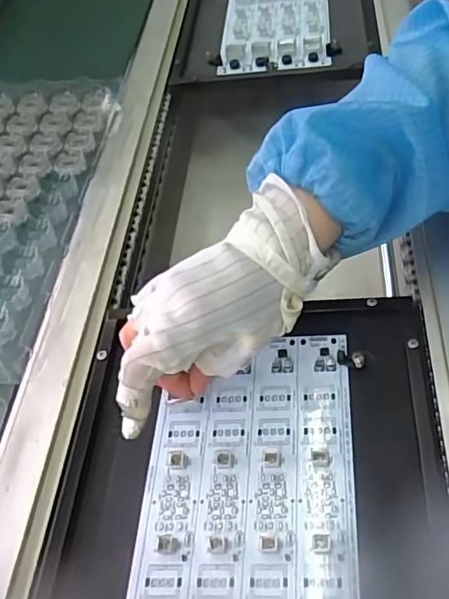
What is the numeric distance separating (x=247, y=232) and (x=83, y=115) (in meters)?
0.311

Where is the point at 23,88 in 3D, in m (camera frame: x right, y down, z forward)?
(-0.210, -0.227, 0.576)

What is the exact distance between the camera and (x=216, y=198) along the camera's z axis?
648 mm

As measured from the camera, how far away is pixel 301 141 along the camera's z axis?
301 mm

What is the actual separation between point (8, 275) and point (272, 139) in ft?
0.816

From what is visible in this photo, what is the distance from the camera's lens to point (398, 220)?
1.065ft

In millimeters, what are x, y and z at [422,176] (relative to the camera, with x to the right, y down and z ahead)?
(119, -74, 294)

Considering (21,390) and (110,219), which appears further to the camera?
(110,219)

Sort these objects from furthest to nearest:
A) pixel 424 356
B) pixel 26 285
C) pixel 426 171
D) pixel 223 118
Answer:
pixel 223 118 > pixel 26 285 > pixel 424 356 > pixel 426 171

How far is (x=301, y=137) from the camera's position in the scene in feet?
0.982

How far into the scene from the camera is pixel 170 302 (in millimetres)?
299

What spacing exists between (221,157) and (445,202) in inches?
16.04

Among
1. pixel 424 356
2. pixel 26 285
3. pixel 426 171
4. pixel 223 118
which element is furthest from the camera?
pixel 223 118

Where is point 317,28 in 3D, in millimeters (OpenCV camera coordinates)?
(112, -324, 594)

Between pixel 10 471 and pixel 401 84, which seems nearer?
pixel 401 84

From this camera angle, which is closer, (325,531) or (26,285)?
(325,531)

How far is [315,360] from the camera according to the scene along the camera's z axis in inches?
14.44

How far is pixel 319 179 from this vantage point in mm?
300

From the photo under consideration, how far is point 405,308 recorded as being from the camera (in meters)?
0.368

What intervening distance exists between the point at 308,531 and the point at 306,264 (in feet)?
0.509

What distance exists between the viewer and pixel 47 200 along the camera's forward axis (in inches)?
18.97

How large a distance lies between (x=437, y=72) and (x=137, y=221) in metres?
0.287

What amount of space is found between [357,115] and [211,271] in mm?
125
